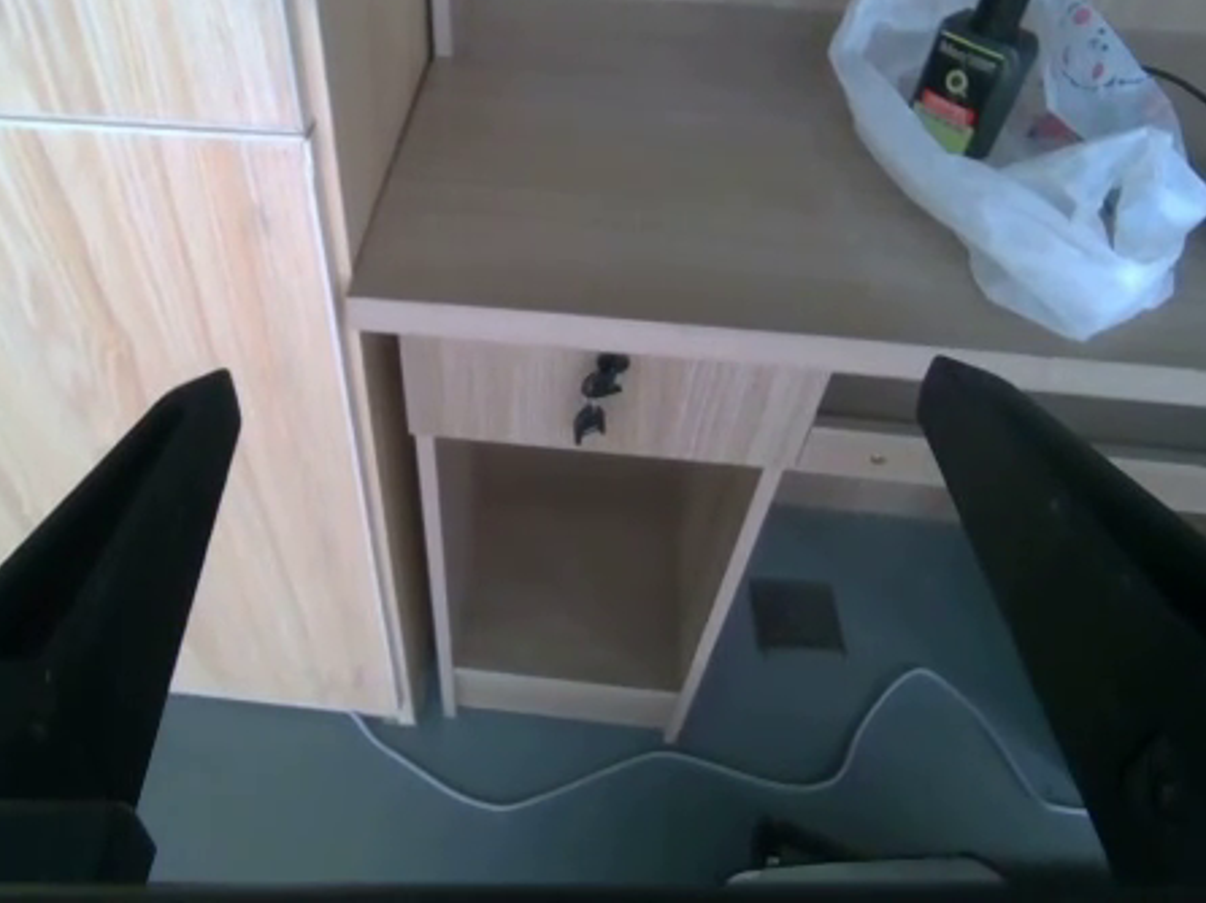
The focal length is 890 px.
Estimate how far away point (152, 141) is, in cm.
49.4
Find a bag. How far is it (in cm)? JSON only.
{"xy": [1072, 214], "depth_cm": 52.6}
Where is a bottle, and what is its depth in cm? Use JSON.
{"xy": [982, 50], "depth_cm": 60.8}
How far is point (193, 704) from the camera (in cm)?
109.4
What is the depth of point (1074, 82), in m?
0.64
